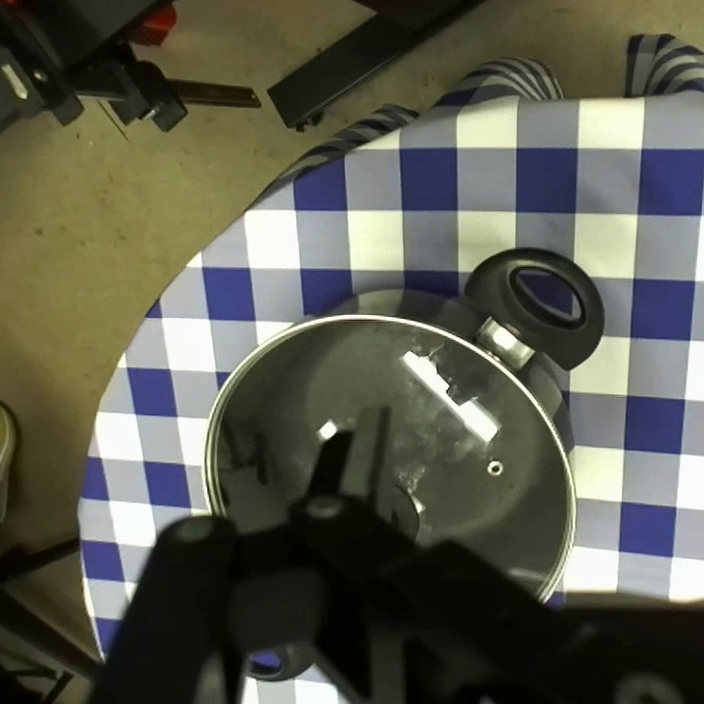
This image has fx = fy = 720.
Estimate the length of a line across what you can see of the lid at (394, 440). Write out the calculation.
Actual size ~ 24.2 cm
Opposite edges: (217, 402), (568, 478)
Apparent size = sqrt((568 - 217)**2 + (478 - 402)**2) = 359 px
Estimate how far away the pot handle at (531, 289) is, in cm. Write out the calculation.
Actual size ~ 7.7 cm
Opposite edges: (490, 257), (598, 342)
Apparent size = sqrt((598 - 490)**2 + (342 - 257)**2) = 137 px
Distance from the camera = focal length * actual size / apparent size = 720 * 7.7 / 137 = 40.5 cm
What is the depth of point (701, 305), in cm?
48.8
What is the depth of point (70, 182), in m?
1.397
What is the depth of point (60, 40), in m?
0.401
